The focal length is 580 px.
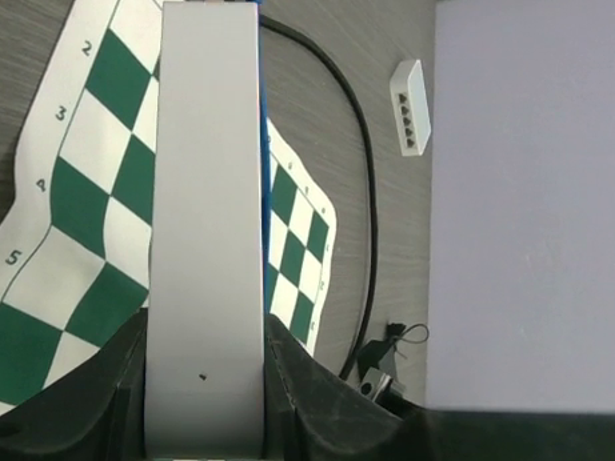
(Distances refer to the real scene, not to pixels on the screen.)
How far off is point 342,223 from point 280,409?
488mm

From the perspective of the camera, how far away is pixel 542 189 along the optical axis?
887 mm

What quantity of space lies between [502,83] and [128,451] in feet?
3.048

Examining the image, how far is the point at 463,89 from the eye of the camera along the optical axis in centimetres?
94.2

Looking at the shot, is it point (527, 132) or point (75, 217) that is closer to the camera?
point (75, 217)

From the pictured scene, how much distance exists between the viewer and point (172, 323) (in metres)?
0.112

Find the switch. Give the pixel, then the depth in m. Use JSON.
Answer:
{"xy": [206, 197], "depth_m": 0.120}

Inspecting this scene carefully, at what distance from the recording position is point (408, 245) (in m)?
0.798

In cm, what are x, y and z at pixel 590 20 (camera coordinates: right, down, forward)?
(38.8, -29.3, 88.7)

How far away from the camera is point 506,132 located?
0.913 meters

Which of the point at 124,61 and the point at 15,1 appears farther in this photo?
the point at 124,61

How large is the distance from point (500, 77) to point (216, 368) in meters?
0.902

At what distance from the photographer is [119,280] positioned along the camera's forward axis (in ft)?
0.904

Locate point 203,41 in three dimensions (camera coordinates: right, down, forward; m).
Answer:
(-0.024, -0.043, 0.132)

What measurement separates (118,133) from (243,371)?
0.202m

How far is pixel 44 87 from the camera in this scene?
0.238 meters

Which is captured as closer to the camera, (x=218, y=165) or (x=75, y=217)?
(x=218, y=165)

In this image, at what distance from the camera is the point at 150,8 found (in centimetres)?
30.2
